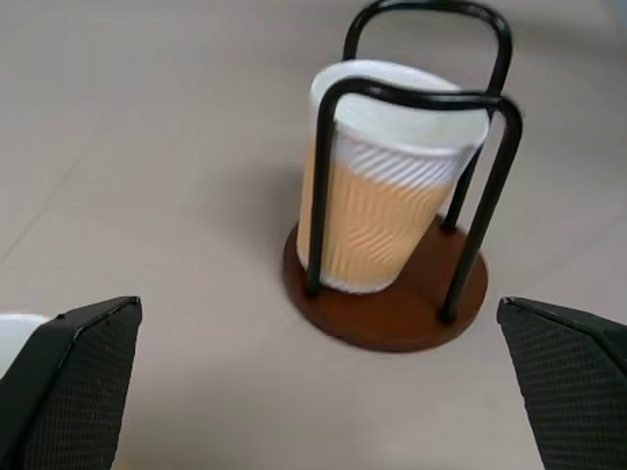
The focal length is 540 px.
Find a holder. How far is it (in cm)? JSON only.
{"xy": [422, 310], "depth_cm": 25.3}
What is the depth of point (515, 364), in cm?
10.1
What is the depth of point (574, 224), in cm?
30.2
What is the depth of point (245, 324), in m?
0.266
